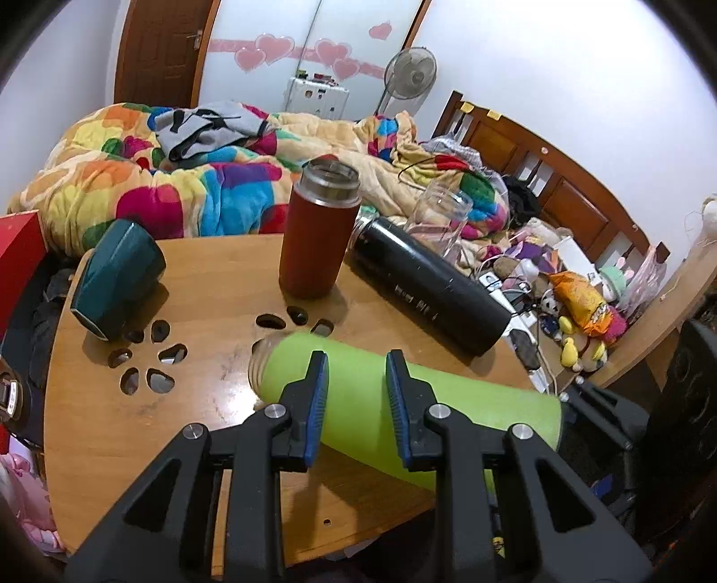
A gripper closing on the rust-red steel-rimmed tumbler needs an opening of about 5.9 centimetres.
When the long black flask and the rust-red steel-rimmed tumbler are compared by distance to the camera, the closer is the rust-red steel-rimmed tumbler.
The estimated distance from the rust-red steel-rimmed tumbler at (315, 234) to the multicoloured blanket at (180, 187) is 36.3 centimetres.
